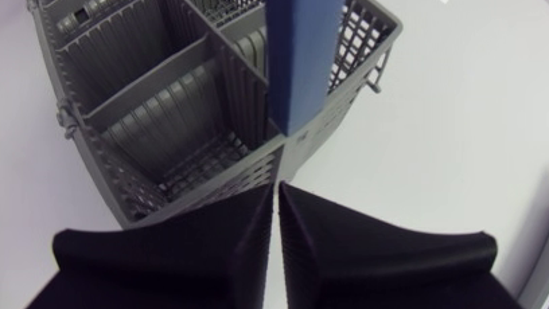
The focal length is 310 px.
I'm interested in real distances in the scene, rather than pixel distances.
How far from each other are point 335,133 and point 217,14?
140mm

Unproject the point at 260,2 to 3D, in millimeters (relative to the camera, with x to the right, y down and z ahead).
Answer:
(-11, -116, 213)

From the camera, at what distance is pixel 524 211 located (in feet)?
0.727

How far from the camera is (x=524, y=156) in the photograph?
240mm

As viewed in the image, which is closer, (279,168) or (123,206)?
(123,206)

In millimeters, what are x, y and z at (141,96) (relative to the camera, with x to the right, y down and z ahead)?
(-62, -26, 132)

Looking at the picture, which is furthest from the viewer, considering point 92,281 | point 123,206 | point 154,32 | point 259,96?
point 154,32

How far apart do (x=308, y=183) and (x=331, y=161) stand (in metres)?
0.025

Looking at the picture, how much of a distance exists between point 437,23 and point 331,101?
26.9 centimetres

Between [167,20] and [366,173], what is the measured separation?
17.8cm

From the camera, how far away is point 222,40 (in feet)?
0.412

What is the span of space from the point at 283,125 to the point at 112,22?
0.110 m

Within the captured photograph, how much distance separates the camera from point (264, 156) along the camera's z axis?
10.3cm

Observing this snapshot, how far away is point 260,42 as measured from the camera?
15.5 cm

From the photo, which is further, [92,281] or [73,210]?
[73,210]

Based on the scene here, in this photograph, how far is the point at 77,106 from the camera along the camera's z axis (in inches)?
4.20

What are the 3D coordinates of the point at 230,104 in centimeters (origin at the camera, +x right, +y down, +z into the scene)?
(-2.4, -2.7, 16.6)

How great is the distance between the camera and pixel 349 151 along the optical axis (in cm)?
23.6

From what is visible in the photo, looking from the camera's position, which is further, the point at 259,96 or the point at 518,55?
the point at 518,55

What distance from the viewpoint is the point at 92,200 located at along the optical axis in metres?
0.212

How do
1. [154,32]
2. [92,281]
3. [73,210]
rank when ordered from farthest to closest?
[73,210] > [154,32] > [92,281]

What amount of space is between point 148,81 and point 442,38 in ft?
0.989

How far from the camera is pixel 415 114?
24.9 centimetres
